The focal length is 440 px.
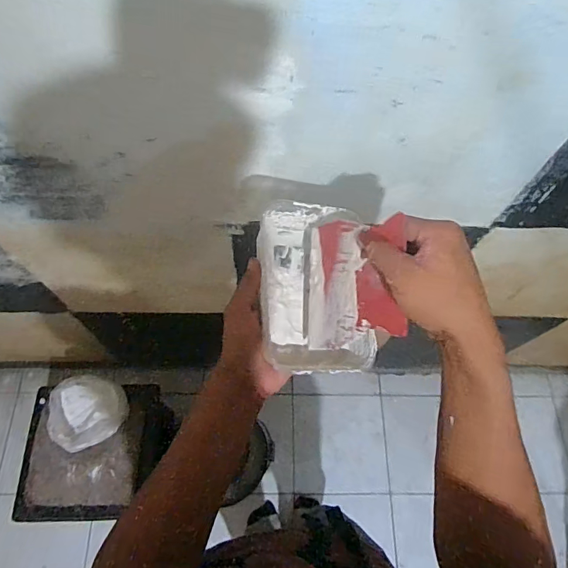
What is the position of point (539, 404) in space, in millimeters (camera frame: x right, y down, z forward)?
(877, 415, 1506)

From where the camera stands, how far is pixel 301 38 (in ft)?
1.293

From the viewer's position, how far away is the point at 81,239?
0.728 m

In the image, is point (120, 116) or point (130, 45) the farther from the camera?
point (120, 116)

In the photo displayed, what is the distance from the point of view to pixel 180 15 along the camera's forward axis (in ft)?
1.248

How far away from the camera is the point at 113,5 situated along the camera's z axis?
0.369m

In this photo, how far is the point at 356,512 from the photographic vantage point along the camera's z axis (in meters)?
1.286

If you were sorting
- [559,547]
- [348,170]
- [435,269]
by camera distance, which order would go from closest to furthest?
[435,269]
[348,170]
[559,547]

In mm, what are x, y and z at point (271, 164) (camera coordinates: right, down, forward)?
(-15, -151, 555)

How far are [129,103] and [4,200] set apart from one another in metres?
0.278

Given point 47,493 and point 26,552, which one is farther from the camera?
point 26,552

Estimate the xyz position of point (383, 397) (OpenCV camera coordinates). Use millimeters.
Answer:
(323, 371, 1428)

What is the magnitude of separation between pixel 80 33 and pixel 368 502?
1326mm

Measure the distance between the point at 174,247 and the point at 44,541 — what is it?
3.488 ft

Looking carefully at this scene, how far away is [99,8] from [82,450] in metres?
0.871

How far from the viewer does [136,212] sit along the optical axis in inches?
26.29

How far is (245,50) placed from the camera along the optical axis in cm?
40.7

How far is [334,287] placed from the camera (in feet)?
1.374

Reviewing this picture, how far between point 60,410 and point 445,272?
91.1cm

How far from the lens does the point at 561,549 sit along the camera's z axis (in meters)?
1.384

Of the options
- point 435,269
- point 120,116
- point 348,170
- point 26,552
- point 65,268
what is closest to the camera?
point 435,269

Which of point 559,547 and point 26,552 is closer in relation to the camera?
point 26,552

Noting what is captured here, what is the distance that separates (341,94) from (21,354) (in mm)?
1168
